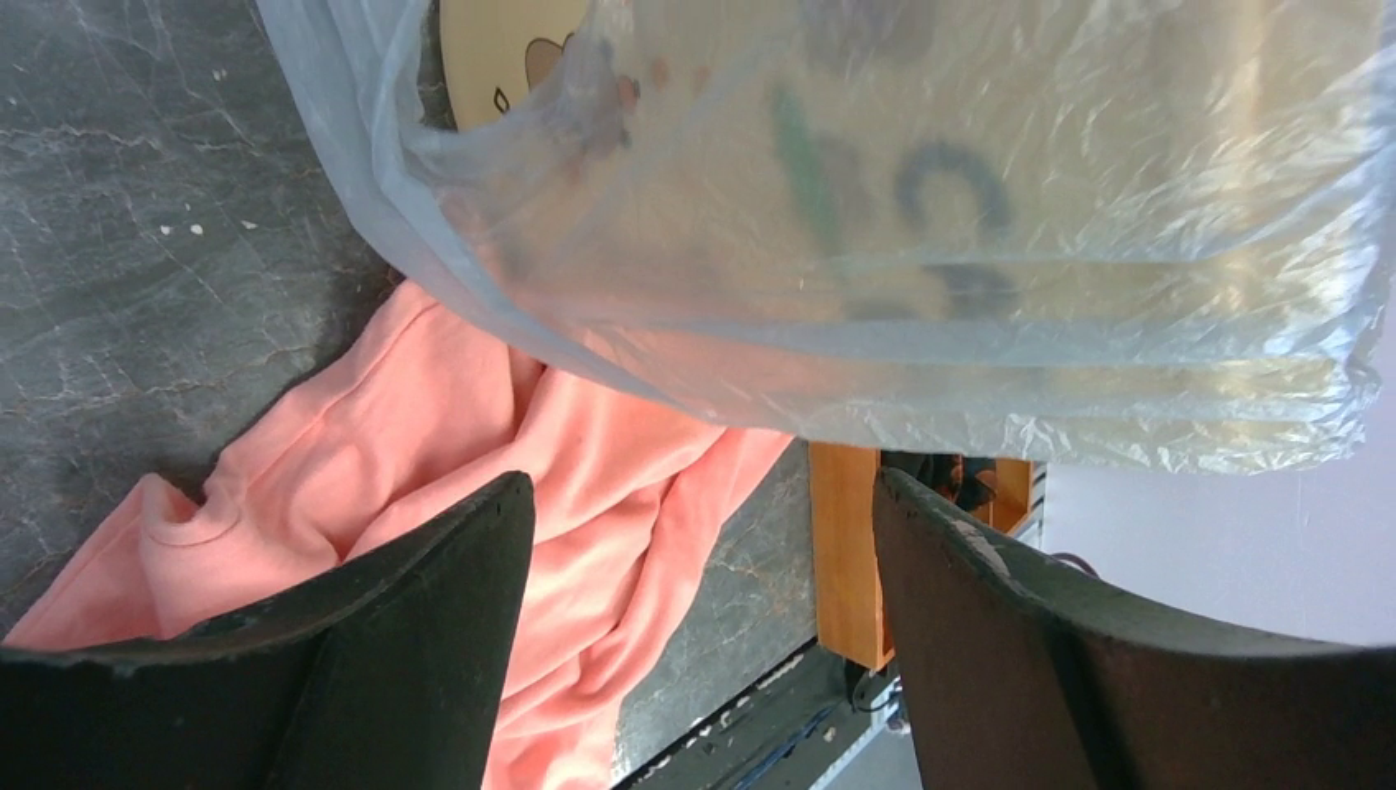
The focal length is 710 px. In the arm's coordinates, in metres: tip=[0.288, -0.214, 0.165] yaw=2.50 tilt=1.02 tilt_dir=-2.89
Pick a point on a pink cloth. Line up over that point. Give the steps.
Pink cloth: pixel (433, 412)
Where the gripper would land: (419, 410)
Offset right in the picture ≈ 0.005 m
Offset up in the picture ≈ -0.001 m
Picture right, in the arm's axes = (cos(yaw), sin(yaw)) = (cos(2.50), sin(2.50)) = (-0.801, 0.598)
Picture up, in the arm's axes = (-sin(yaw), cos(yaw)) = (-0.598, -0.801)
Move = offset right × picture right + offset up × picture up = 0.005 × (-0.801, 0.598) + (-0.001) × (-0.598, -0.801) = (-0.003, 0.004) m
New position = tip + move = (0.288, -0.214) + (-0.003, 0.004) = (0.285, -0.210) m
Distance to move = √((-0.003)² + 0.004²) = 0.005 m
Lined up before the move (within 0.02 m)? 0.005 < 0.02, so yes
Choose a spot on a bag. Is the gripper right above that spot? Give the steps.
Bag: pixel (947, 226)
Where the gripper would land: (419, 410)
Offset right in the picture ≈ 0.026 m
Offset up in the picture ≈ 0.052 m
Picture right, in the arm's axes = (cos(yaw), sin(yaw)) = (cos(2.50), sin(2.50)) = (-0.801, 0.598)
Picture up, in the arm's axes = (-sin(yaw), cos(yaw)) = (-0.598, -0.801)
Move = offset right × picture right + offset up × picture up = 0.026 × (-0.801, 0.598) + 0.052 × (-0.598, -0.801) = (-0.052, -0.026) m
New position = tip + move = (0.288, -0.214) + (-0.052, -0.026) = (0.236, -0.240) m
Distance to move = √((-0.052)² + (-0.026)²) = 0.058 m
Lined up (within 0.02 m)? 0.058 ≥ 0.02, so no
